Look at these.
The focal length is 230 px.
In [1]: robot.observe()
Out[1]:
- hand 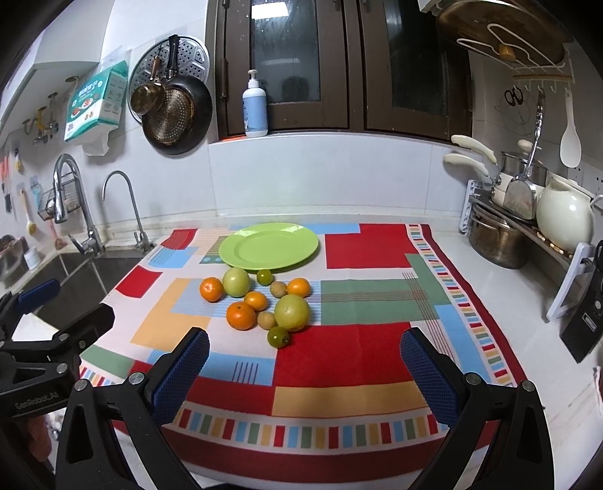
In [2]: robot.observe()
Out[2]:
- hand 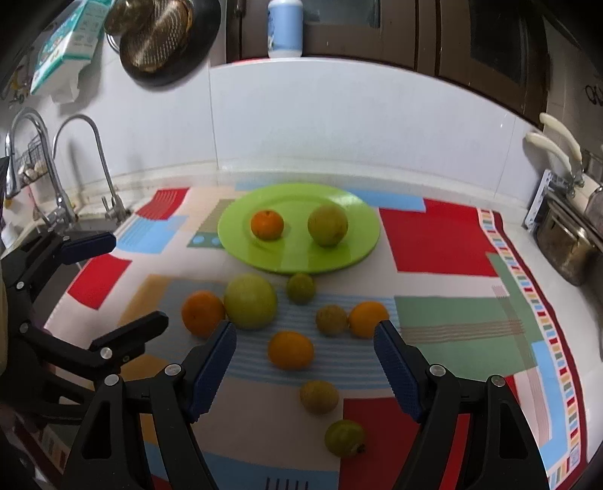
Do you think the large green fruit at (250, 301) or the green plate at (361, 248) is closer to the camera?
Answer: The large green fruit.
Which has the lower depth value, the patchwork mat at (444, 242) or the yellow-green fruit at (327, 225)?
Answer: The yellow-green fruit.
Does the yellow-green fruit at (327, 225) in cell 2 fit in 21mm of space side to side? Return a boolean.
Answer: False
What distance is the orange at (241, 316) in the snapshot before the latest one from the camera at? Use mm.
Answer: 302mm.
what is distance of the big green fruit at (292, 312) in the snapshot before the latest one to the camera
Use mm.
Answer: 294mm.
